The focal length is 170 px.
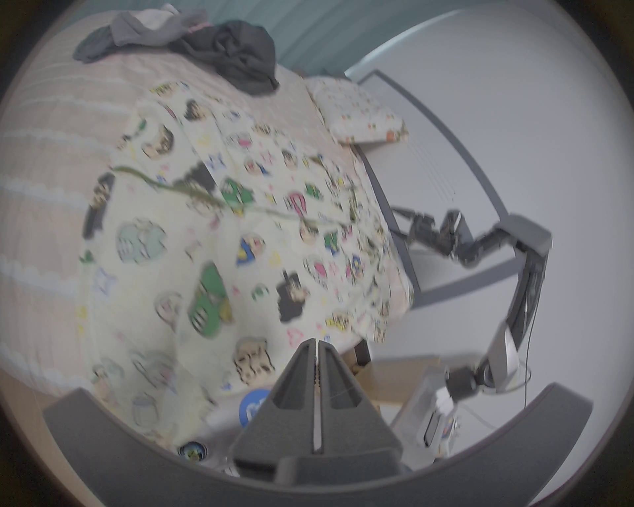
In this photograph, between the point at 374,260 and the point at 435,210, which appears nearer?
the point at 374,260

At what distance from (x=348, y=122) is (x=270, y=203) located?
67.6 centimetres

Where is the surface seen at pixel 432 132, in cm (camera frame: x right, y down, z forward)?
(53.6, -55.6, 58.9)

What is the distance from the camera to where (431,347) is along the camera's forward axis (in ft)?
1.908

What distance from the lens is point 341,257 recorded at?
31.9cm

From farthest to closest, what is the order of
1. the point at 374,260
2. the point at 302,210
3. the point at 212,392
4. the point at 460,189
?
the point at 460,189
the point at 374,260
the point at 302,210
the point at 212,392

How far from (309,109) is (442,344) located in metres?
1.121

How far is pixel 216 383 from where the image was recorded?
0.377 ft

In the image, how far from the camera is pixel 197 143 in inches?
6.77

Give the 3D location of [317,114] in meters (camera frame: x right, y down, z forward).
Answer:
(0.008, -0.625, 0.637)

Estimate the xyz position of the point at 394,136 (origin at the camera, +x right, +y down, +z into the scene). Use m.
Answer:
(0.384, -0.569, 0.690)

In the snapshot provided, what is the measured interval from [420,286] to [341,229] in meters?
0.500

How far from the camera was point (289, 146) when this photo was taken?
333mm

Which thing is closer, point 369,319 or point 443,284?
point 369,319

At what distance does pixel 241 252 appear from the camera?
0.183 meters

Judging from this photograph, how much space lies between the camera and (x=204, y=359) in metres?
0.117

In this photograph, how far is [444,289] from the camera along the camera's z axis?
1.819ft

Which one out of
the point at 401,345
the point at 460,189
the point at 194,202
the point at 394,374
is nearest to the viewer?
the point at 194,202

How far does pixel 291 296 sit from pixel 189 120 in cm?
28.9

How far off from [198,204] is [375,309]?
332 mm

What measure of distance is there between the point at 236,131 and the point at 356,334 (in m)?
0.406

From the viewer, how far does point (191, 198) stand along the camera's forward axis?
0.160 metres

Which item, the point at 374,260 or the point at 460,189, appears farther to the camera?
the point at 460,189
